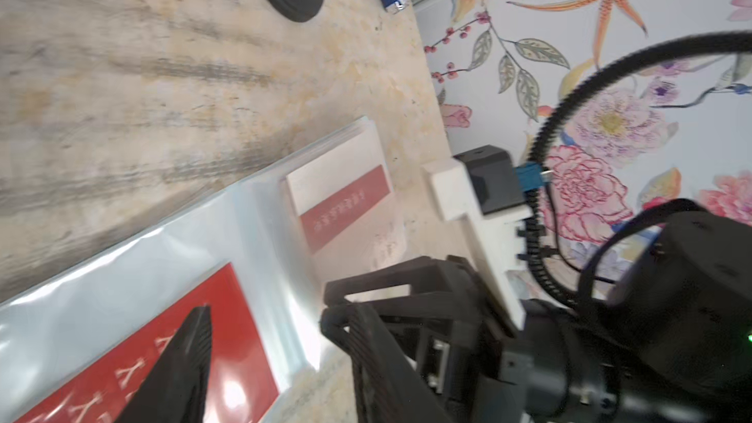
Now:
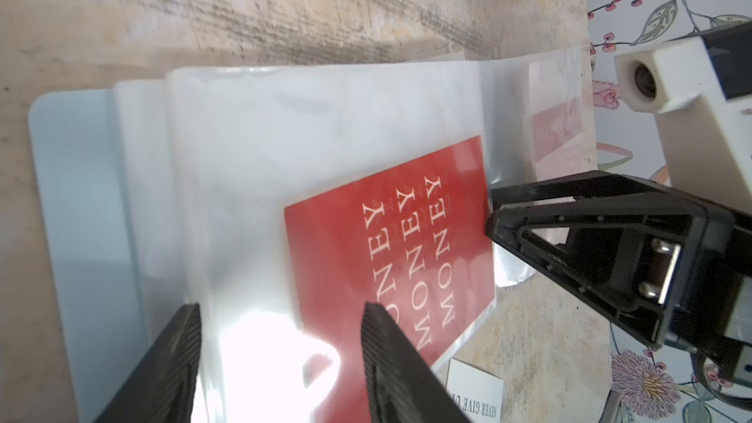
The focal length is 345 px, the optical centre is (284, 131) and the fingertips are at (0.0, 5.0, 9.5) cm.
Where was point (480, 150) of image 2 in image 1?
[234, 272]
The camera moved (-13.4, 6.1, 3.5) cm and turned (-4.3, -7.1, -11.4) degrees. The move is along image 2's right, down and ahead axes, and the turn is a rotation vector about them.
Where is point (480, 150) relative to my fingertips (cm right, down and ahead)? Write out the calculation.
Match in image 1: (234, 272)
Lens distortion: small
With the camera's turn undone = (234, 272) rotated by (4.3, 7.1, 11.4) degrees = (254, 233)
Parallax in x = 254 − 480 = -226 px
Pixels from centre = 254 − 284 = -30 px
Depth = (focal length × move right − pixels from centre × move ahead) / parallax = (345 × (-13.4) − (-30) × 3.5) / (-226) = (-4623 − (-105)) / (-226) = -4518 / (-226) = 20.0 cm
Right of the camera = (x − centre x) × depth / focal length = (480 − 284) × 20.0 / 345 = 11.4 cm
Down from the camera = (y − centre y) × depth / focal length = (150 − 131) × 20.0 / 345 = 1.1 cm
From the fingertips = (right, down, depth) − fingertips = (11.4, 1.1, 20.0) − (0.0, 5.0, 9.5) = (11.4, -3.9, 10.5) cm
Is that point where the fingertips would close? no
